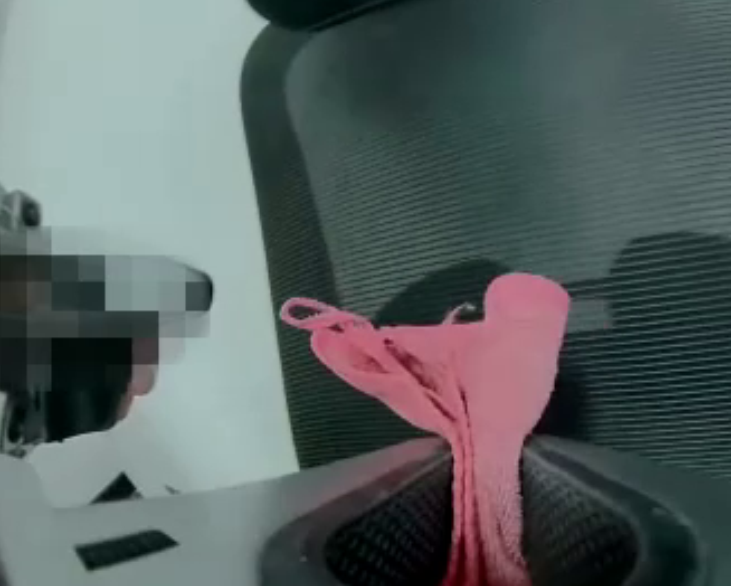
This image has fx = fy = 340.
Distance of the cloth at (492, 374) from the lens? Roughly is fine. around 4 inches
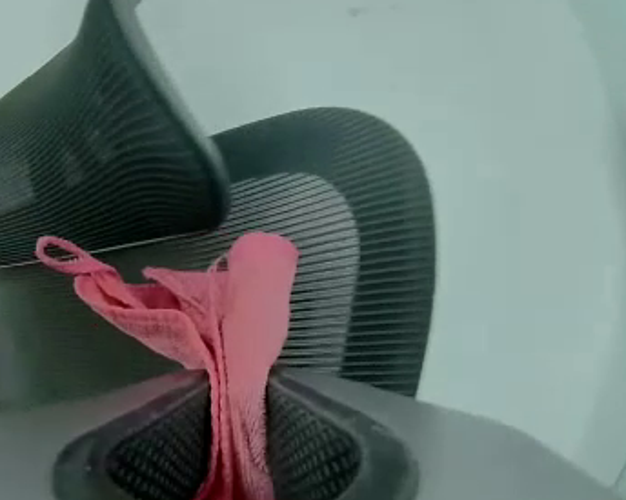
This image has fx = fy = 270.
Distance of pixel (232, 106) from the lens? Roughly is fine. around 10 inches
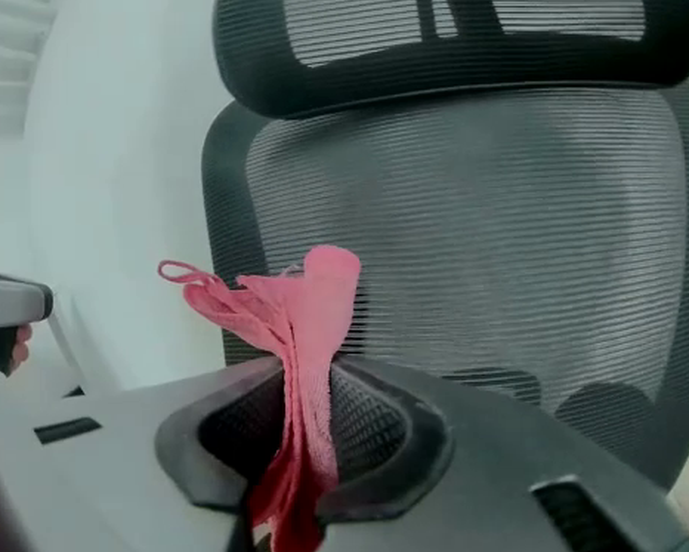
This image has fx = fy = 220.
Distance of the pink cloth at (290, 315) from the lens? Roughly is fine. around 4 inches
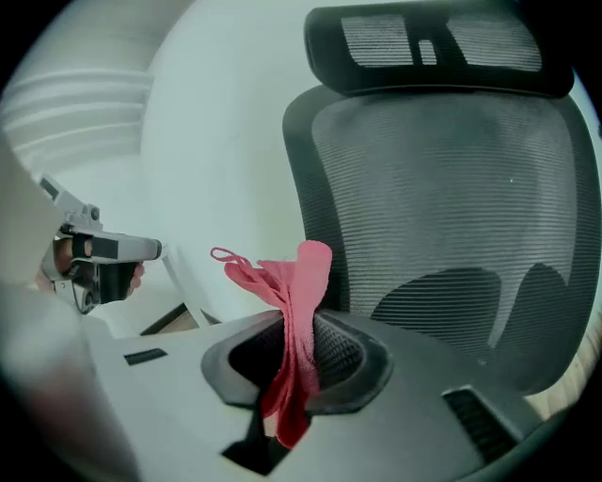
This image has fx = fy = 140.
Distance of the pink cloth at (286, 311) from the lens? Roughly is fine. around 4 inches
